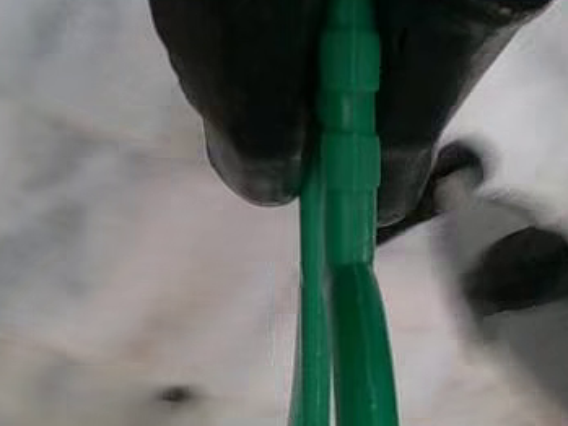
1. Q: distance between point (345, 169) and point (217, 389)? I need it in inches.
31.0 inches
2. Does the gap between the lens and point (121, 91) exceed 20 inches? Return a boolean.
true
3. what is distance of point (70, 54) to the camera
I need it in inches.
25.9 inches
